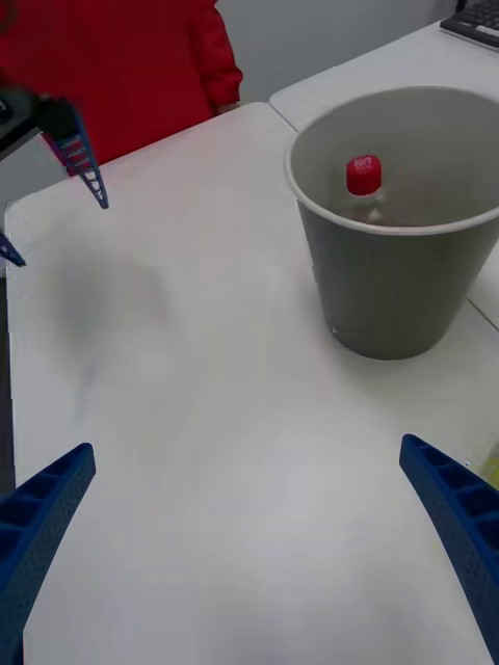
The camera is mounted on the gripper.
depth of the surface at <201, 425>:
48.8 cm
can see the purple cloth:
no
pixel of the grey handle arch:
can't see any grey handle arch
